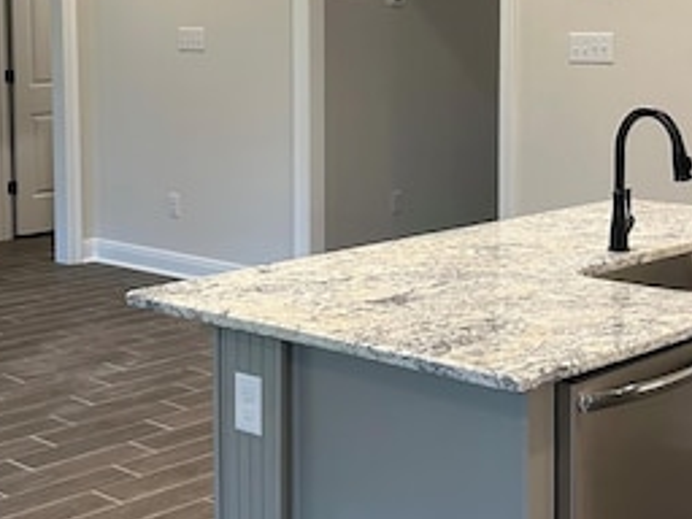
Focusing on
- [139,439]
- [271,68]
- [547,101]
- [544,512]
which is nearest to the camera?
[544,512]

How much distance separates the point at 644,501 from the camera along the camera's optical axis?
2.50 metres

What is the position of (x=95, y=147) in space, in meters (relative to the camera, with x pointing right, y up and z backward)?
(-1.48, 0.66, -7.60)

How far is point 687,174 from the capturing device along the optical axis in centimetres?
295

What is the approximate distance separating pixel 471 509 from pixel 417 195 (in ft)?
17.0

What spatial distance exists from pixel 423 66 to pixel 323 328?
509 centimetres

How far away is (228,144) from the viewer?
6898 mm

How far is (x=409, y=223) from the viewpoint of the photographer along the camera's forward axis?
7.45 meters

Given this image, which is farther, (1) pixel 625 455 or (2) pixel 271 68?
(2) pixel 271 68

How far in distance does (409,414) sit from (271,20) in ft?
14.6

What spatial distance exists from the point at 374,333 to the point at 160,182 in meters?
5.06

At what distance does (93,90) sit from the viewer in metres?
7.55

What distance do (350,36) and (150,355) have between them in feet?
7.08

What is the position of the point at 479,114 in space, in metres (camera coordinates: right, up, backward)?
(0.79, 0.86, -7.68)

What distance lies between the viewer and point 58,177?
7.61 metres

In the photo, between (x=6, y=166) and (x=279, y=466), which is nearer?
(x=279, y=466)

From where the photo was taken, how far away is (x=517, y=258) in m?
3.17

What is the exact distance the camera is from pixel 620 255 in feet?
10.5

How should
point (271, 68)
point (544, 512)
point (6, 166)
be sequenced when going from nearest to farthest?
point (544, 512) < point (271, 68) < point (6, 166)

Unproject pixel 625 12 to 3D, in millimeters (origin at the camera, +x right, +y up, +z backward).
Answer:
(1113, 985, -5134)

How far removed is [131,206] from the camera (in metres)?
7.50

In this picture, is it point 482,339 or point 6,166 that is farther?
point 6,166

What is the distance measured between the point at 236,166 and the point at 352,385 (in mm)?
4495
